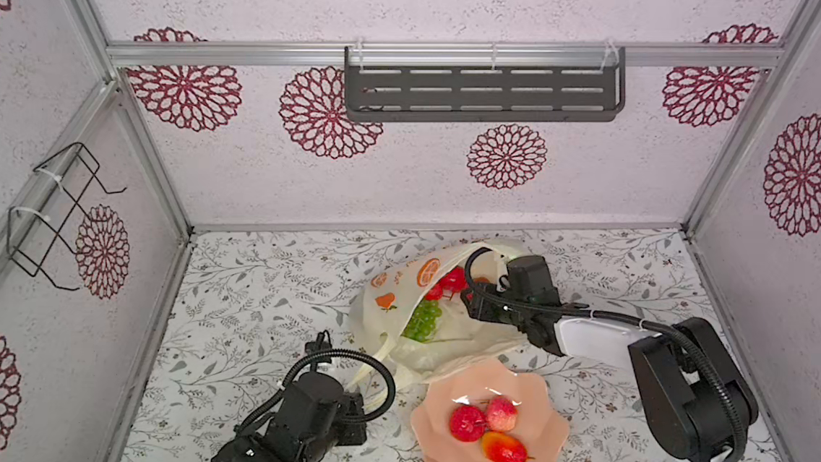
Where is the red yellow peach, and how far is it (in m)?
(503, 414), 0.885 m
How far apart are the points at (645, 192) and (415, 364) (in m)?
0.675
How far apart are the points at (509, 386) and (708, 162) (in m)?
0.674
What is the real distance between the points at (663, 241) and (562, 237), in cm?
22.9
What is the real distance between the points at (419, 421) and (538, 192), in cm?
60.8
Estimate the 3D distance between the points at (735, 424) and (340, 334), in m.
0.719
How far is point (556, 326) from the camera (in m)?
0.748
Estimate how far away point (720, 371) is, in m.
0.563
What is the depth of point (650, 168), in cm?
116.4
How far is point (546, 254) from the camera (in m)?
1.193
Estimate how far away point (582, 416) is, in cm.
95.0
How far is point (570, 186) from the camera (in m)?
1.211
